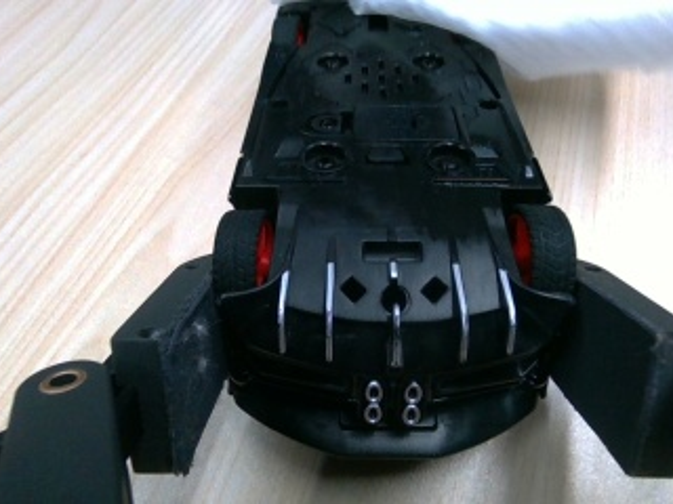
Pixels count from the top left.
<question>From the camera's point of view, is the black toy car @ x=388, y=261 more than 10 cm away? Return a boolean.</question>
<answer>False</answer>
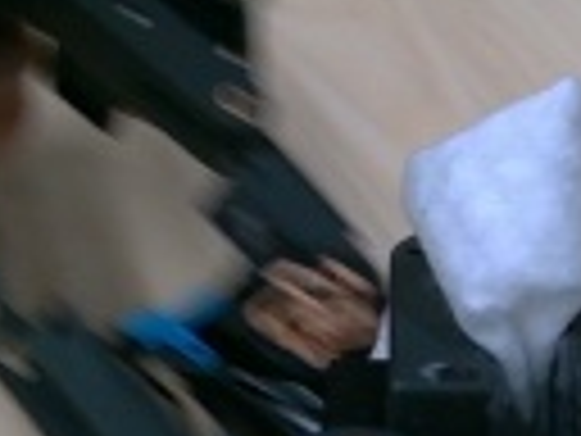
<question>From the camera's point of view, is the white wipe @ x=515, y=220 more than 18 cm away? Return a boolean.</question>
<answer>False</answer>
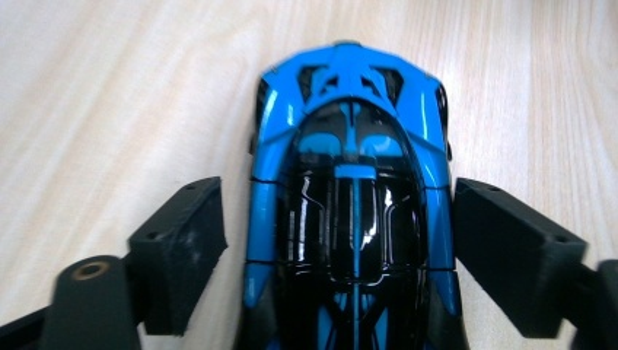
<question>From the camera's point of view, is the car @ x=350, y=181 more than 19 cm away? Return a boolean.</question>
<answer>False</answer>
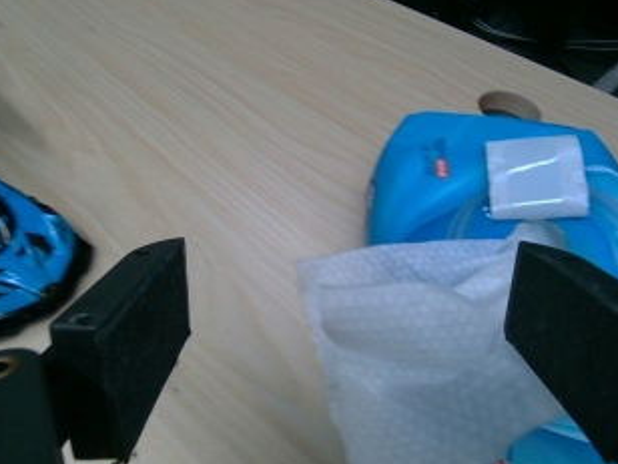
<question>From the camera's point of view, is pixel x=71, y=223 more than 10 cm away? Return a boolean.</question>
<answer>True</answer>
